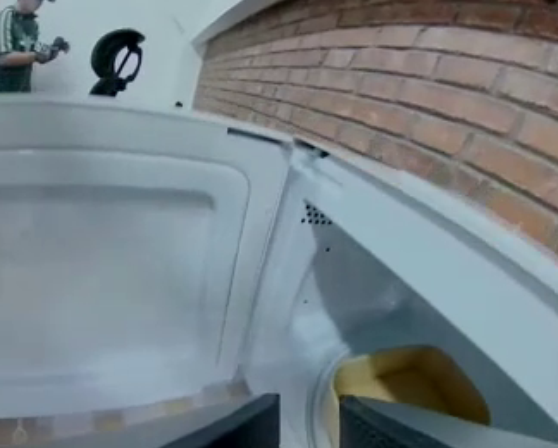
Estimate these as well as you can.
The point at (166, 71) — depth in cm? 212.6 cm
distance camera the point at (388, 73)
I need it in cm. 49.1 cm
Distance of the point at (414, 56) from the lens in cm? 43.7 cm
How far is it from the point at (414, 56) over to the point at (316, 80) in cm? 32.7 cm
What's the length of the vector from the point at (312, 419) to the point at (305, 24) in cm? 104.1 cm
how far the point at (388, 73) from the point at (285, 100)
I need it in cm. 43.2 cm
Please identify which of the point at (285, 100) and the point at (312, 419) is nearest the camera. the point at (312, 419)
